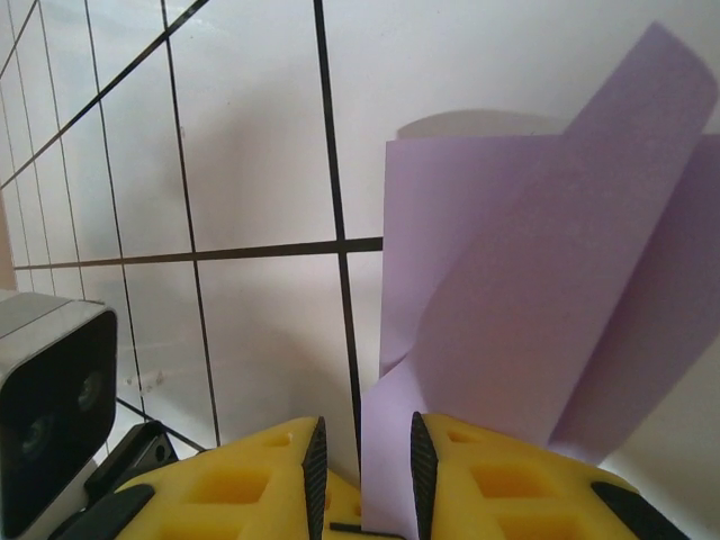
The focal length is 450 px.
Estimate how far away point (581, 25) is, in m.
0.083
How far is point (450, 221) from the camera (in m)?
0.107
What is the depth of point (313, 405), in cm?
15.7
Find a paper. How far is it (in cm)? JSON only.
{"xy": [503, 329], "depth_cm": 10.0}
